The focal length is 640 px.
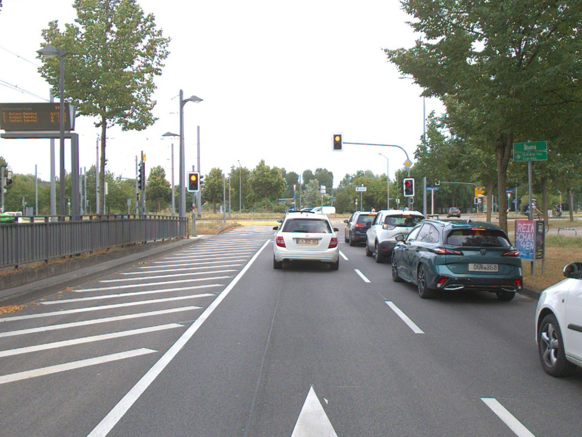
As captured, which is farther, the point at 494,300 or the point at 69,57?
the point at 69,57

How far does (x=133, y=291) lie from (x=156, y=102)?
9062 mm

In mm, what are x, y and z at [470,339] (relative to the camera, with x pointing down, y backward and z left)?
(1449, -7943, -2254)

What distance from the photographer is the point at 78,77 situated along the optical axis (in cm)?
1714

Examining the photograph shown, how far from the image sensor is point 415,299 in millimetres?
11646

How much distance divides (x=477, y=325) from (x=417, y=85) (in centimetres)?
1096

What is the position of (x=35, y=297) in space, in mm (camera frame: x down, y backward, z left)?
(1244, -10714, 4230)

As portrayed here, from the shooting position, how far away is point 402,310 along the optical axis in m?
10.2

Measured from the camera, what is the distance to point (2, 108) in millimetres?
15092

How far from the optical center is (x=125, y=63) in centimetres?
1841

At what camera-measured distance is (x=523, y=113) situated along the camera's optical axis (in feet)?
53.1

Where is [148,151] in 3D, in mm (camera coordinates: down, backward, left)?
(-3258, -33042, 7318)

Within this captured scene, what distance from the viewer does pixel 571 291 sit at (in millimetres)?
6008

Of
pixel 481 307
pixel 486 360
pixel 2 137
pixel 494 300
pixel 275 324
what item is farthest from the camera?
pixel 2 137

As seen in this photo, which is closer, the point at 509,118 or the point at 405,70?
the point at 509,118

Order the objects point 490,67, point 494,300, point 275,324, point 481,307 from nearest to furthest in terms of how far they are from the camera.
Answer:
1. point 275,324
2. point 481,307
3. point 494,300
4. point 490,67

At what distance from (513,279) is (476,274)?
69cm

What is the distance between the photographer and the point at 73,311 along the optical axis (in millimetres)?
9729

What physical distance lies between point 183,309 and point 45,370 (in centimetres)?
399

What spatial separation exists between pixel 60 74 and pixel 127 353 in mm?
11631

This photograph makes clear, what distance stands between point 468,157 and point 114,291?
111 feet

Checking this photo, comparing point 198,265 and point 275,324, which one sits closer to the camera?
point 275,324

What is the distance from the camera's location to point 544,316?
6.40m
